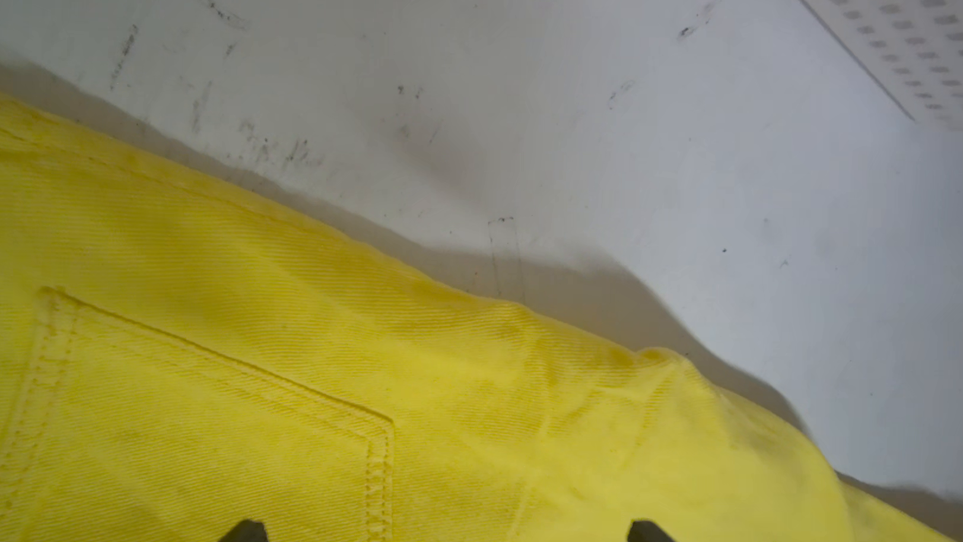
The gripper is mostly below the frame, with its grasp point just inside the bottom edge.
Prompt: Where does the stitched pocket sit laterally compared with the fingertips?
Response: Best guess: 10.1 centimeters left.

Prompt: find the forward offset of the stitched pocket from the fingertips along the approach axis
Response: Something like 4.3 centimeters.

